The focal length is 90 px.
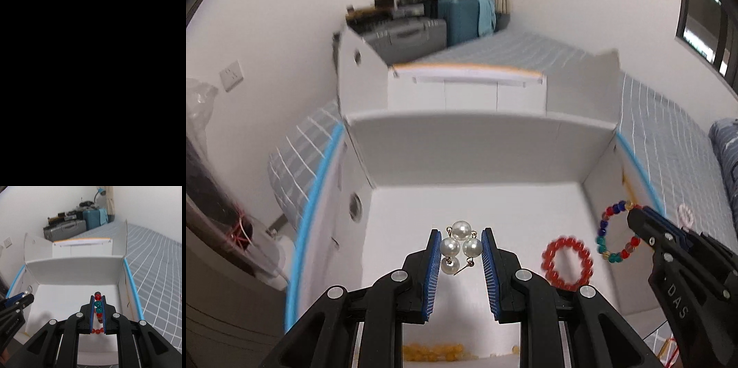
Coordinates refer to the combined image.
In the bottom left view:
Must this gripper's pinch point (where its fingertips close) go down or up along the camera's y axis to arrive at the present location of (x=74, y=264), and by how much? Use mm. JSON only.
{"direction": "up", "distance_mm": 73}

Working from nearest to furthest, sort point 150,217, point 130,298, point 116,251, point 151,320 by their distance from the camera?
point 130,298, point 151,320, point 116,251, point 150,217

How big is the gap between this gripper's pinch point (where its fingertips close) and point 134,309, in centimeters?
7.0

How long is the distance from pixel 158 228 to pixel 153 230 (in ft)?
0.257

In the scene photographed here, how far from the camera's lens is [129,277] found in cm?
17.2

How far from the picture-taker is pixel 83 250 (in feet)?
1.449

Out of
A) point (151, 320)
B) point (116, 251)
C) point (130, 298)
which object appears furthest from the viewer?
point (116, 251)

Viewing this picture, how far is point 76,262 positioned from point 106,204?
1.141 metres

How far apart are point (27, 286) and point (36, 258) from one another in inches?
4.96

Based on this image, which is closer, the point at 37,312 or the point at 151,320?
the point at 151,320

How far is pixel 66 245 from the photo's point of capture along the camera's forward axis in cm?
44.4

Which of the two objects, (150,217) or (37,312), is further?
(150,217)

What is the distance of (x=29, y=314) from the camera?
0.236m

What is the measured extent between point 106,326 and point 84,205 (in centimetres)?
119.0

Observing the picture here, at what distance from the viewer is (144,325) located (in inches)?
2.25

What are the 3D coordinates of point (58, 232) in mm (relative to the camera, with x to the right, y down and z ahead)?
(-310, -408, 691)

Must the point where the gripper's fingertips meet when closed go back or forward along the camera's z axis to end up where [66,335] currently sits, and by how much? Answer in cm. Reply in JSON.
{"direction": "back", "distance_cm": 7.6}

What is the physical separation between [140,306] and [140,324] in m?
0.076

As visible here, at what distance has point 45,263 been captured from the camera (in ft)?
0.801

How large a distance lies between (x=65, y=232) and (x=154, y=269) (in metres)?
0.800

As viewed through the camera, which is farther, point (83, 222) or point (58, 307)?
point (83, 222)

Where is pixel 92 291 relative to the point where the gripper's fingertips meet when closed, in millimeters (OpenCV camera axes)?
(-7, 11, 161)

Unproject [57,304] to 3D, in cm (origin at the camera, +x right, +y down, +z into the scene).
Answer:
(-11.2, 9.1, 26.3)

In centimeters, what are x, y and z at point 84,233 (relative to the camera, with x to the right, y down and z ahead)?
(-7.4, -45.0, 80.6)

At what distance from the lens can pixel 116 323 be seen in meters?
0.069

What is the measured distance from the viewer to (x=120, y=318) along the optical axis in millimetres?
72

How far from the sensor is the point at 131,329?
6.0cm
